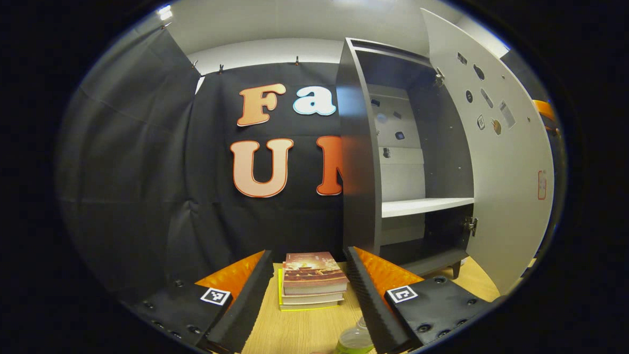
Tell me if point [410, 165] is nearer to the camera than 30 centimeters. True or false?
false
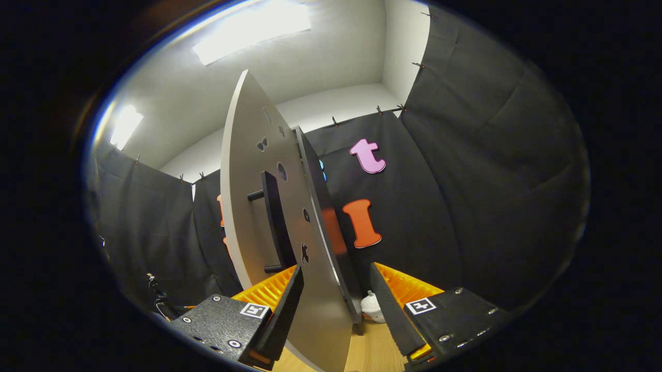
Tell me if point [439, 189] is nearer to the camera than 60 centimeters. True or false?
false
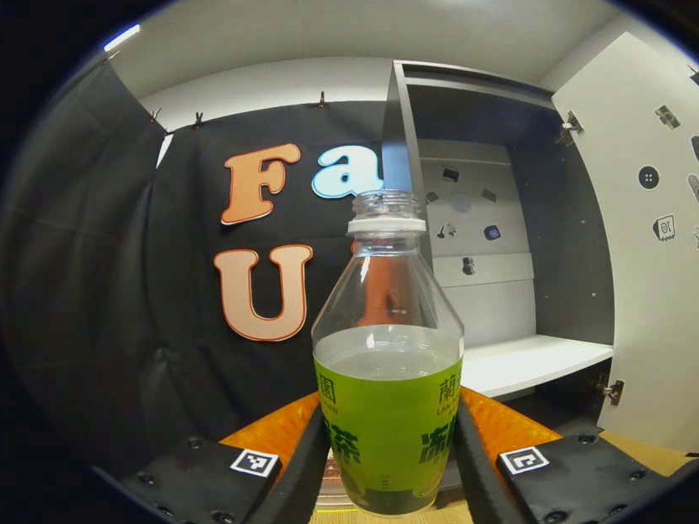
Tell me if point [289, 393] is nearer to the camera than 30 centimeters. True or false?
false
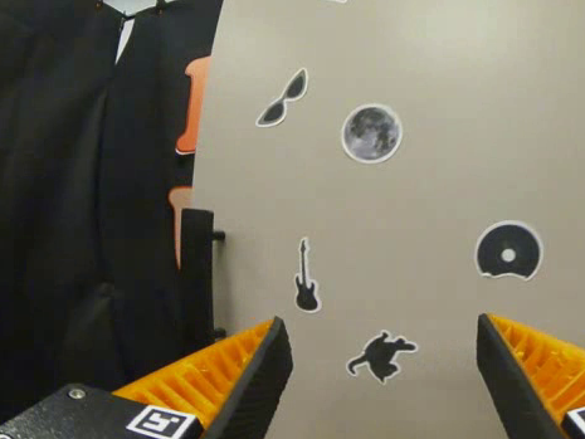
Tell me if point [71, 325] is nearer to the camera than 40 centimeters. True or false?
false
